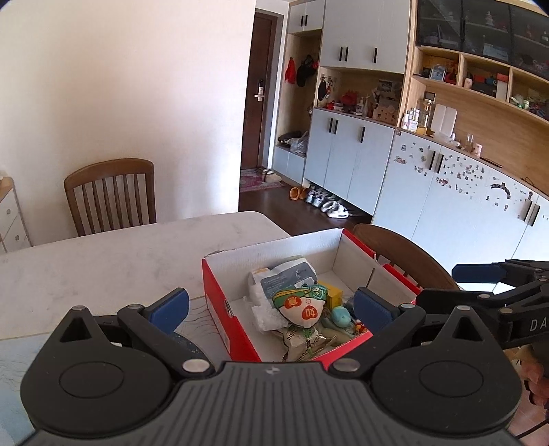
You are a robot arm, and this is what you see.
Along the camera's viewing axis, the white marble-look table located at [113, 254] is 0.5 m out.
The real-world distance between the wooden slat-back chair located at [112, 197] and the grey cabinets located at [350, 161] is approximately 2.0 m.
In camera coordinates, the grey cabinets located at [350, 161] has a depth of 2.2 m.
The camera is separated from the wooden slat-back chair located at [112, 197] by 1.1 m.
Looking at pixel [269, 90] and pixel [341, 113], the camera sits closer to pixel [341, 113].
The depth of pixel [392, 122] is 1.9 m.
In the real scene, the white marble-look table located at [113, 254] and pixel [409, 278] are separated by 0.8 m, point to point.
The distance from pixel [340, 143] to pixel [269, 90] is 1.3 m.
